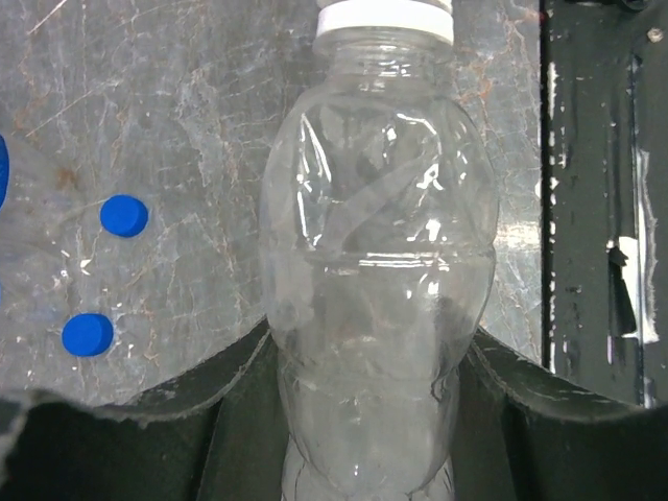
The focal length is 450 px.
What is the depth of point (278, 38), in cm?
35.3
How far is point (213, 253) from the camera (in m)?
0.326
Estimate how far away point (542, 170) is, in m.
0.328
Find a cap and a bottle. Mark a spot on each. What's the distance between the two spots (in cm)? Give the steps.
Cap: pixel (123, 209), depth ≈ 32.2 cm
Bottle: pixel (1, 190), depth ≈ 26.8 cm
Difference in the image plane ≈ 4.4 cm
Depth difference = 32.2 - 26.8 = 5.4 cm
Distance = √(difference in the image plane² + depth difference²) = √(4.4² + 5.4²) = 7.0 cm
